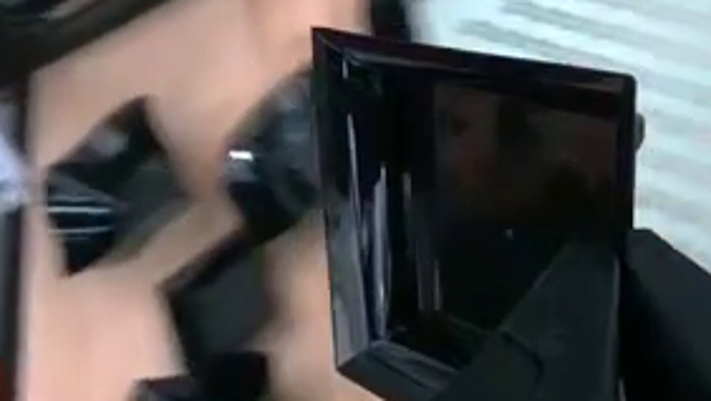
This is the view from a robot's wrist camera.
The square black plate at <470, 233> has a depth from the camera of 0.124 metres.
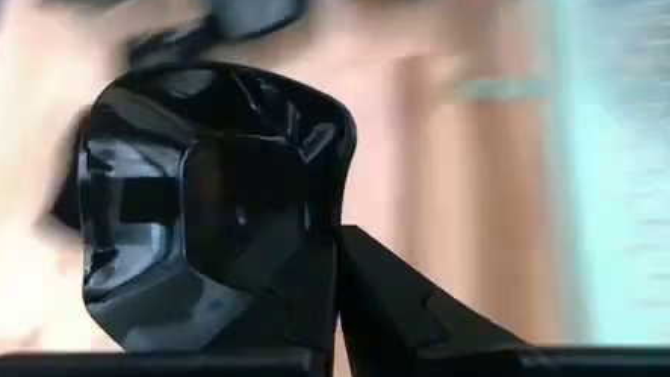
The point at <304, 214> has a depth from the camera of 0.111 metres.
